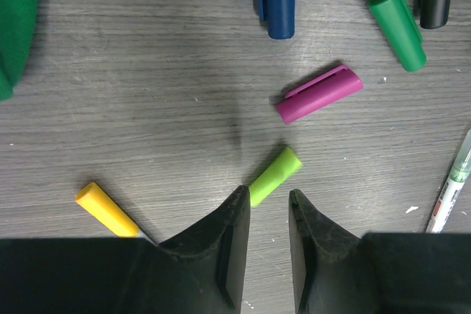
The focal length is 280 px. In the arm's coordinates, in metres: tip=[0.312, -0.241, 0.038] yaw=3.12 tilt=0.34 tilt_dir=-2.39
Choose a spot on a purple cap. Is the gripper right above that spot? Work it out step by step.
Purple cap: at (327, 88)
Spot straight below the gripper: (261, 174)
Error right in the image ~ 0.031 m
Error up in the image ~ 0.051 m
Image right, in the arm's axes = (cos(yaw), sin(yaw)) = (cos(3.12), sin(3.12)) = (-1.000, 0.022)
Image up, in the arm's axes = (-sin(yaw), cos(yaw)) = (-0.022, -1.000)
Move = error right * image right + error up * image up = 0.031 * (-1.000, 0.022) + 0.051 * (-0.022, -1.000) = (-0.032, -0.050) m
New position = tip + move = (0.312, -0.241) + (-0.032, -0.050) = (0.280, -0.291) m
Distance to move = sqrt((-0.032)**2 + (-0.050)**2) = 0.059 m
Lined up (within 0.02 m)? 0.059 >= 0.02, so no
